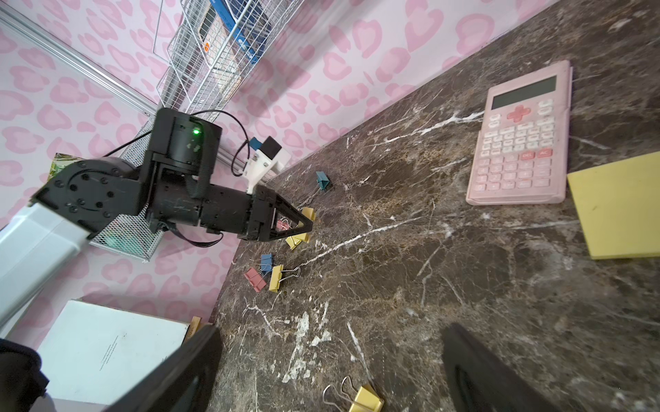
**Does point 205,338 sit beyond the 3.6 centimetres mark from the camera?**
yes

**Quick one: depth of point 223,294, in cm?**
It's 71.9 centimetres away.

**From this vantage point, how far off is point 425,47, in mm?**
433 millimetres or so.

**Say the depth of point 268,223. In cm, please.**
Looks like 30.6 centimetres.

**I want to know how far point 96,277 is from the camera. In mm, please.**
Its depth is about 607 millimetres.

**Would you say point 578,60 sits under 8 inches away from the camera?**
no

